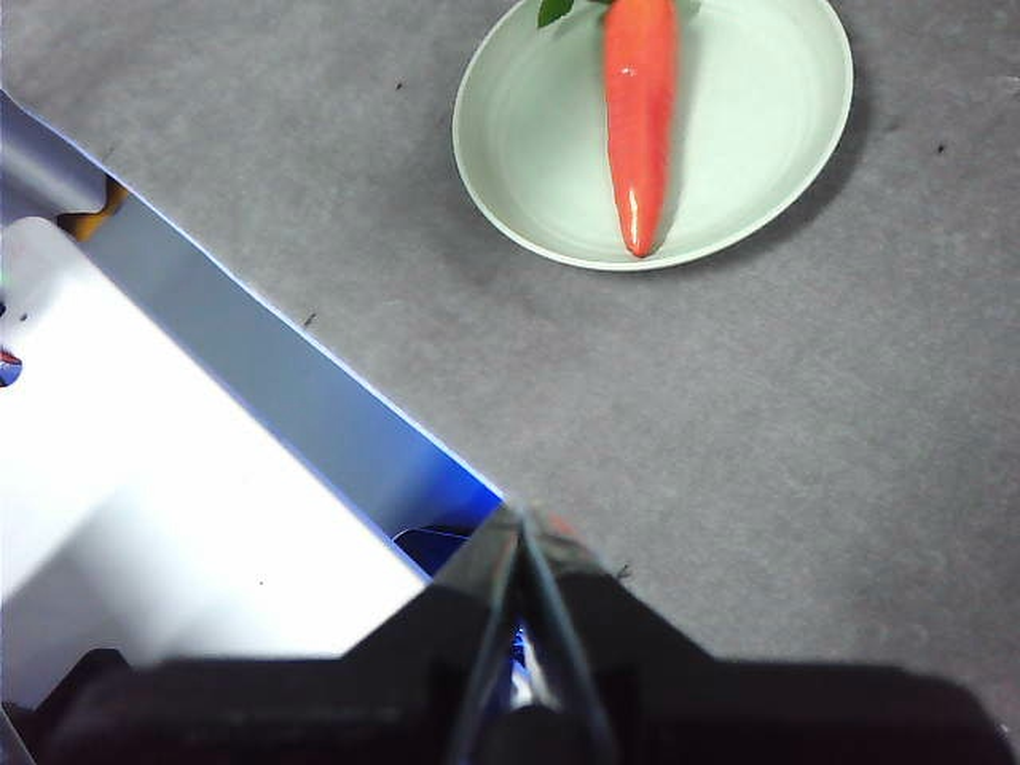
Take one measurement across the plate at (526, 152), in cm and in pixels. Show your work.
Physical span ≈ 19.1 cm
Opposite edges: (453, 135), (840, 135)
Span in the image = 840 − 453 = 387 px
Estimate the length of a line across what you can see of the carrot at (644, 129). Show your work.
Physical span ≈ 3.1 cm
Opposite edges: (608, 129), (671, 129)
Span in the image = 671 − 608 = 63 px
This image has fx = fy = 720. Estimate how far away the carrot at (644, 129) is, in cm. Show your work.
Distance = focal length × physical span / span in the image = 720 × 3.1 / 63 = 35.4 cm
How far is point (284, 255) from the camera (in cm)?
41.8
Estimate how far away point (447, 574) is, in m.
0.10
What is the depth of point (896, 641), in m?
0.28
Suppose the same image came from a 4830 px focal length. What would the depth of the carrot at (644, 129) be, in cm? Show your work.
Distance = focal length × physical span / span in the image = 4830 × 3.1 / 63 = 237.7 cm
